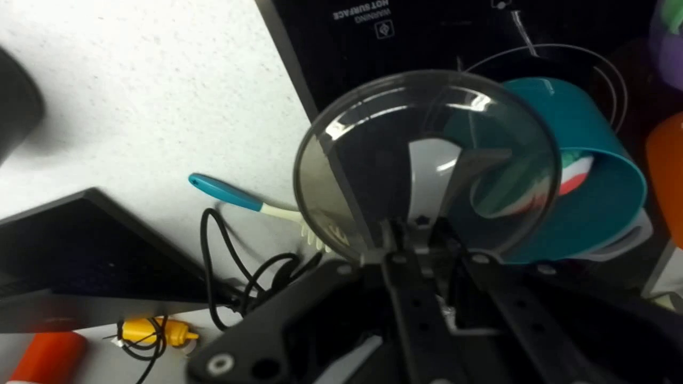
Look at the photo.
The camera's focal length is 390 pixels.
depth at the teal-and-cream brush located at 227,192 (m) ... 0.372
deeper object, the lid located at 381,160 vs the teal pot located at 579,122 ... teal pot
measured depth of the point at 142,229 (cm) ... 44.6
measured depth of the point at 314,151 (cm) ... 14.9
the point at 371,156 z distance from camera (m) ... 0.145
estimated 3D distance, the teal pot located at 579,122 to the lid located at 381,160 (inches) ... 4.9
